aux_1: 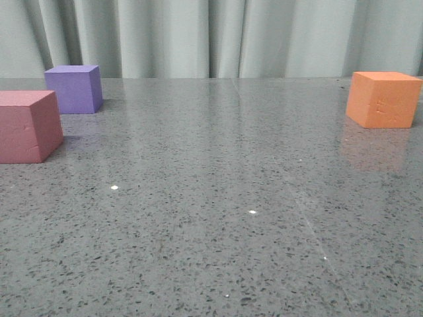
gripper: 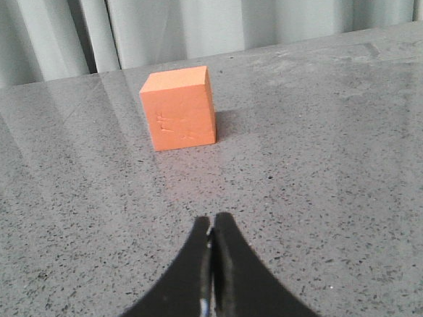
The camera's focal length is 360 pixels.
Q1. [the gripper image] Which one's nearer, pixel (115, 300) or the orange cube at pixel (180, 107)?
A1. pixel (115, 300)

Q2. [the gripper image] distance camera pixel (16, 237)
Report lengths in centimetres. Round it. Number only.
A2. 27

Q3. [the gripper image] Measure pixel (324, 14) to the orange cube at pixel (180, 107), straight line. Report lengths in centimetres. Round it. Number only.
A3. 41

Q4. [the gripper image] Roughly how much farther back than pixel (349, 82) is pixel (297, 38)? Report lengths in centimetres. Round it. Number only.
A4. 21

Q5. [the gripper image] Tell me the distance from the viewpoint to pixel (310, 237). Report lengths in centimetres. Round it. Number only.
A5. 22

